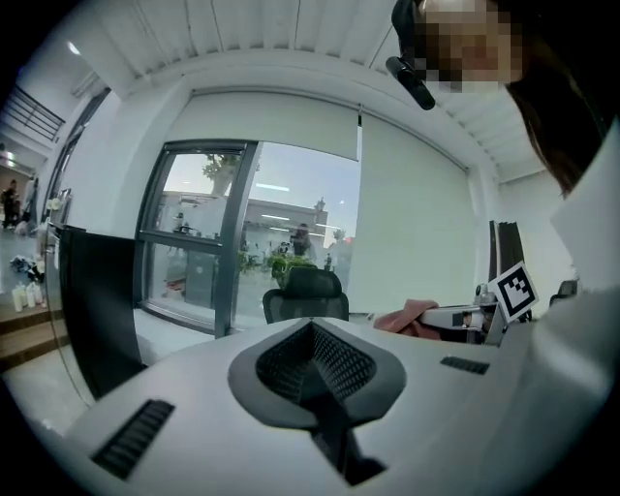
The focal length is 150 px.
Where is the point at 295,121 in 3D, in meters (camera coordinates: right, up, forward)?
(-0.119, 1.055, 1.001)

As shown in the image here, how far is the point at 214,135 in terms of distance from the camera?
897mm

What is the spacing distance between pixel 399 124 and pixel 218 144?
1786 millimetres

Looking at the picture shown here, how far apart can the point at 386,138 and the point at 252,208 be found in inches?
54.85

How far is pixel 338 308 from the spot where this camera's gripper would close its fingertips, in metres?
0.84

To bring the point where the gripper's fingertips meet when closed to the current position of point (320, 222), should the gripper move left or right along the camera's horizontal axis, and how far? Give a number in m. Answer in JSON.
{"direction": "right", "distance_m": 0.064}

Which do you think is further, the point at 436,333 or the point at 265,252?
the point at 265,252

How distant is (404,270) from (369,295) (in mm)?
375

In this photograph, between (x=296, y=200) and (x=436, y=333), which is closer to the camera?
(x=436, y=333)

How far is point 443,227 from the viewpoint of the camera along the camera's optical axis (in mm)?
1167

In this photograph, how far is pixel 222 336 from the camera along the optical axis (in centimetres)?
89.2

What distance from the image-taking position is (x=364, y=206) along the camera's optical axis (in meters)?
1.05

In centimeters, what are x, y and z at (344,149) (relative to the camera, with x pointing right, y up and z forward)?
(28.0, 80.1, 105.3)

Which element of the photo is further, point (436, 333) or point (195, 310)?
point (195, 310)

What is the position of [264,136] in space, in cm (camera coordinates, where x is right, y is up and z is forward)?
(-35.4, 87.4, 95.9)

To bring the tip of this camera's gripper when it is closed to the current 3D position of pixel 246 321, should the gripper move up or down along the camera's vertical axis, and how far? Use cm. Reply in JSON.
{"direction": "down", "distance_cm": 50.9}

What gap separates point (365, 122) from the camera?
110.1 centimetres

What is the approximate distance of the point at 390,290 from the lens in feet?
3.45

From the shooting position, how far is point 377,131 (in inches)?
43.88

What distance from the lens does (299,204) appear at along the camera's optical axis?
1.03 m

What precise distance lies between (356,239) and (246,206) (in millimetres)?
831

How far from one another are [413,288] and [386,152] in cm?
123.6

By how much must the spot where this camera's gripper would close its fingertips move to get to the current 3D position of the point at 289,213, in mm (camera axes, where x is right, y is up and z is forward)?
(-158, 295, 916)

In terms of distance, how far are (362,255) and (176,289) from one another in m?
1.54

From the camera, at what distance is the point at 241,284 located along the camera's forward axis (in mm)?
987
